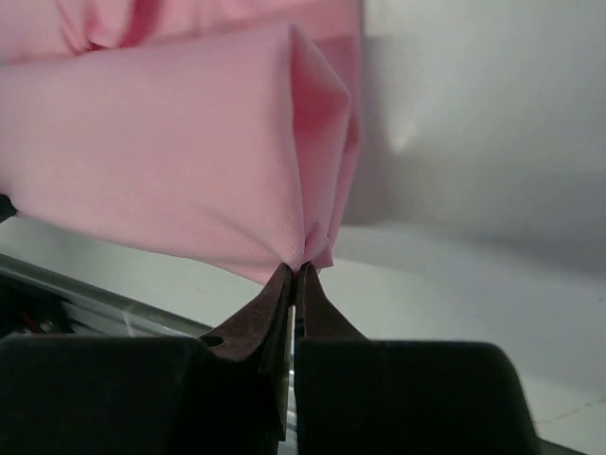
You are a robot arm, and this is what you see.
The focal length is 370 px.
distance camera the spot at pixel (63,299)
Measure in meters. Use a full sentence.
Along the camera's viewing axis, the spot at pixel (63,299) is 0.394 meters out.

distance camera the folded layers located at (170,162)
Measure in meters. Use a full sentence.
Along the camera's viewing axis, the folded layers located at (170,162) is 0.164 meters out.

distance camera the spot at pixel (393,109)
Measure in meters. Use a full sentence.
Along the camera's viewing axis, the spot at pixel (393,109) is 0.159 meters out.

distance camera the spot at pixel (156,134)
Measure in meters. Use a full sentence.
Along the camera's viewing axis, the spot at pixel (156,134) is 0.167 meters out.

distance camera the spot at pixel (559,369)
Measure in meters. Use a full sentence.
Along the camera's viewing axis, the spot at pixel (559,369) is 0.176 meters out.

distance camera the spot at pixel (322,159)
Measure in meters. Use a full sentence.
Along the camera's viewing axis, the spot at pixel (322,159) is 0.147 meters out.

